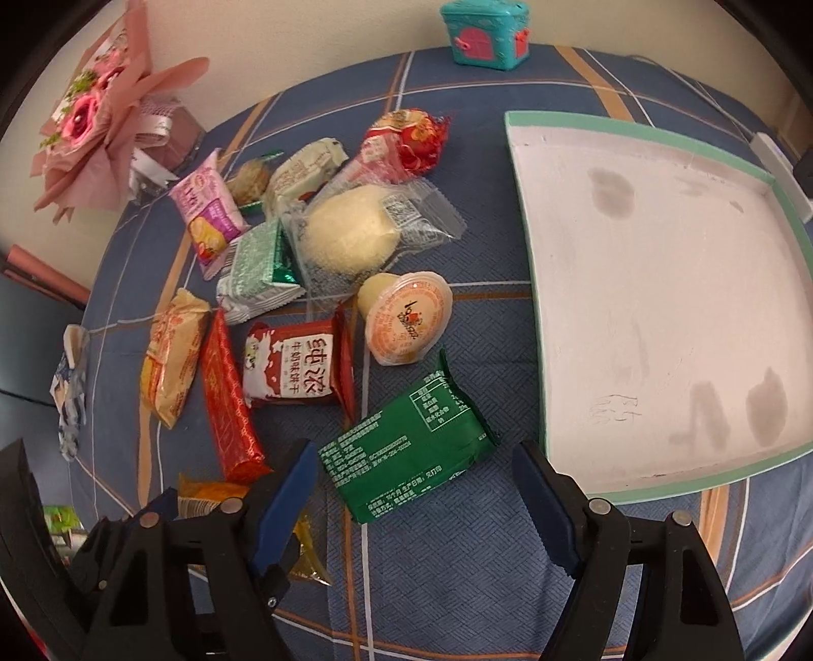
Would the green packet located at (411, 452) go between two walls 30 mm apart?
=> No
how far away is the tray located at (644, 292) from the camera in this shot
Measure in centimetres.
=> 13.5 cm.
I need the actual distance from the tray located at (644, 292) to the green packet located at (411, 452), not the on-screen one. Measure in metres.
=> Roughly 0.148 m.
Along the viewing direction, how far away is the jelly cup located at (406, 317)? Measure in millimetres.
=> It's 140 mm away.
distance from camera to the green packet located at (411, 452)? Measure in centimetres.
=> It's roughly 12.5 cm from the lens.
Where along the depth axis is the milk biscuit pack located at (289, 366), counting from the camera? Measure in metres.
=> About 0.152 m from the camera.
